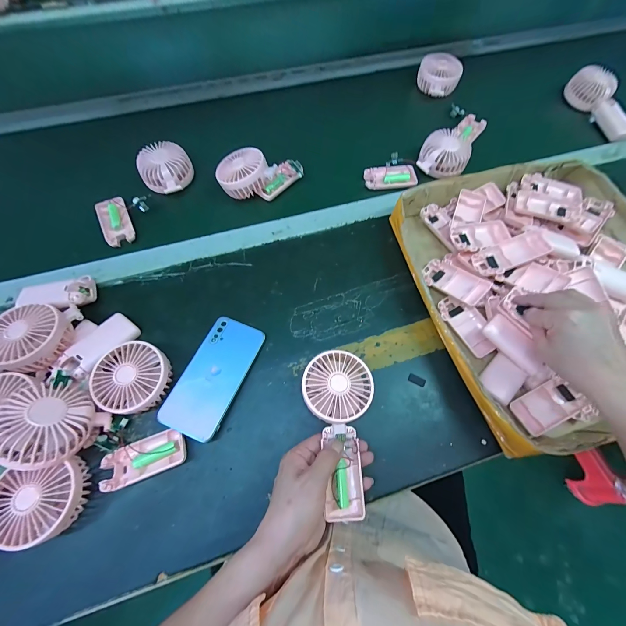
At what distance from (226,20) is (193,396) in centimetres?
94.4

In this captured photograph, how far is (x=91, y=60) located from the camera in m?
0.777

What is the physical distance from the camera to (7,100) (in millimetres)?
749

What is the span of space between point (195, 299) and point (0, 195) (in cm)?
54.1

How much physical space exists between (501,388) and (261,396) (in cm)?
31.5

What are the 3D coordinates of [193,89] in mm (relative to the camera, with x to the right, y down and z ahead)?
(-232, -436, 580)

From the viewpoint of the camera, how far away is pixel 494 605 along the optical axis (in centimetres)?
21.2

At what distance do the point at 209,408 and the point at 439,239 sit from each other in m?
0.429

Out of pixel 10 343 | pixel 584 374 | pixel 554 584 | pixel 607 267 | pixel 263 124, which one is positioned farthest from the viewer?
pixel 554 584

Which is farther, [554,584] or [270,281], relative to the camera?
[554,584]

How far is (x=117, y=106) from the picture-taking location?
0.577m

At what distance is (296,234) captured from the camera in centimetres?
50.1

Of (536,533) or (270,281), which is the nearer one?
(270,281)

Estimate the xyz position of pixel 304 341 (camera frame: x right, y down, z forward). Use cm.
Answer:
(-1.3, 4.1, 43.6)

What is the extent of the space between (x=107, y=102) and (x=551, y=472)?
1528mm

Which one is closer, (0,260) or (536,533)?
(0,260)

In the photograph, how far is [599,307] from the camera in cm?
29.7

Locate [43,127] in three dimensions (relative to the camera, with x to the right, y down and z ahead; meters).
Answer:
(-0.498, -0.344, 0.551)

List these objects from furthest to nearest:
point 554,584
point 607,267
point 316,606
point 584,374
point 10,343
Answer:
point 554,584, point 607,267, point 10,343, point 584,374, point 316,606

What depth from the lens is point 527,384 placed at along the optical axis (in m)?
0.391

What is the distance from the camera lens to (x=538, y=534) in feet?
3.050

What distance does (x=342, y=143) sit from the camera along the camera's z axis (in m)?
0.798

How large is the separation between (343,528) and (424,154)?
23.83 inches
